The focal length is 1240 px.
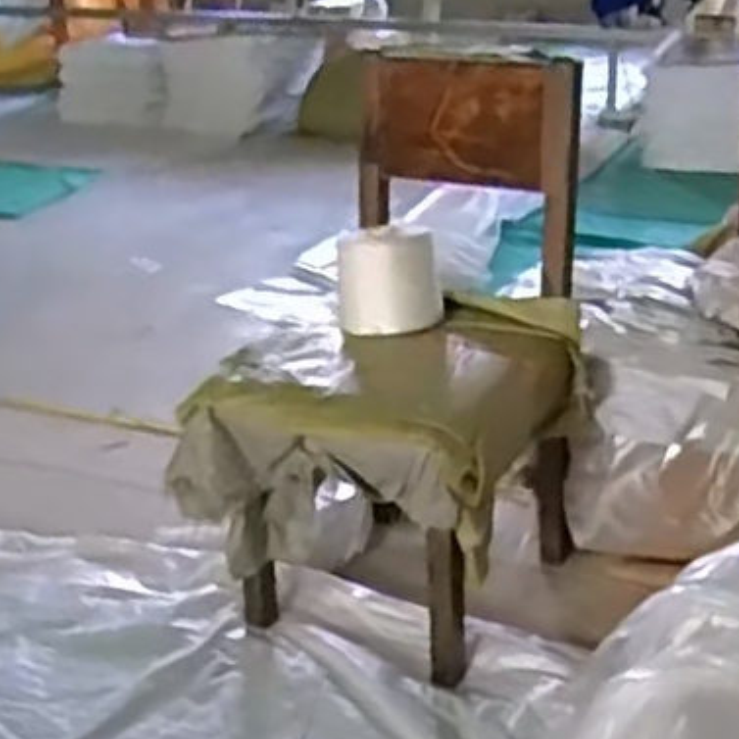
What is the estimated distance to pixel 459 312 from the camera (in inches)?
69.72

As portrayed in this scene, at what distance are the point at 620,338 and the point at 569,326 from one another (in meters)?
0.074

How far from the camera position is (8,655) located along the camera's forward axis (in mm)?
1791

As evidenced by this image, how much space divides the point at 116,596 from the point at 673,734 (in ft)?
3.528

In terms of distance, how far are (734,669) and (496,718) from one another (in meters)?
0.570

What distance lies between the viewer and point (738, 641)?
41.27 inches

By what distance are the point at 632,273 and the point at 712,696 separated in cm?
102.4

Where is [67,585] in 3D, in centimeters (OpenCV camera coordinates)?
(-45.7, 32.7, 189.9)

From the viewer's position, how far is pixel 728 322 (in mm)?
1729

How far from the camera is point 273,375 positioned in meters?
1.652

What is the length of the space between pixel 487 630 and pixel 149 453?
3.208ft

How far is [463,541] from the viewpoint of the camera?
5.070 feet

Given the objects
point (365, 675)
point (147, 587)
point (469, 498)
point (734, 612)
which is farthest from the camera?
point (147, 587)

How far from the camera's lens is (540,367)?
167.4cm

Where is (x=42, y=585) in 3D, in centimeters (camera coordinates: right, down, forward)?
(-49.9, 33.0, 191.6)

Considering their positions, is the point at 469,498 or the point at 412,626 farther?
the point at 412,626

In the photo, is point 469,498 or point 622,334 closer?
point 469,498

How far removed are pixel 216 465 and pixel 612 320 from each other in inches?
22.74

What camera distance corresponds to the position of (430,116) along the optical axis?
1.809 m

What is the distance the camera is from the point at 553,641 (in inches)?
65.70

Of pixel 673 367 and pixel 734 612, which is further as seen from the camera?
pixel 673 367

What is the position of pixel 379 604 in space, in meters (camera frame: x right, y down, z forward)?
(0.015, 0.340, 1.790)

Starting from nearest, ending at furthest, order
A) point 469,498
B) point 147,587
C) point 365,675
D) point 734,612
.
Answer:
point 734,612 → point 469,498 → point 365,675 → point 147,587
